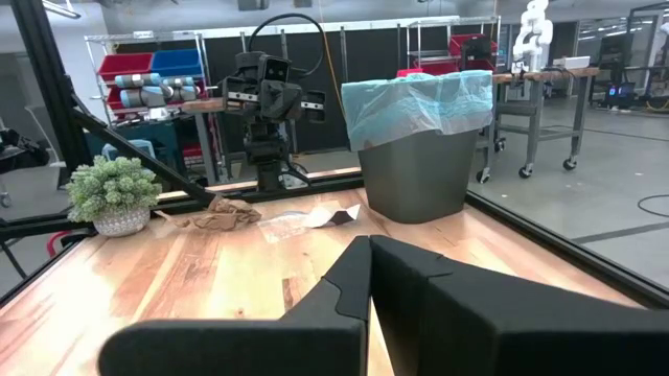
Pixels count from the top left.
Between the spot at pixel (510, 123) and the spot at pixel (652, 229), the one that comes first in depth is the spot at pixel (652, 229).
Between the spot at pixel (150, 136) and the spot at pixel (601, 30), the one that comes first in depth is the spot at pixel (150, 136).
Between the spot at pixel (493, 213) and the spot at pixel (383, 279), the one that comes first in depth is the spot at pixel (383, 279).
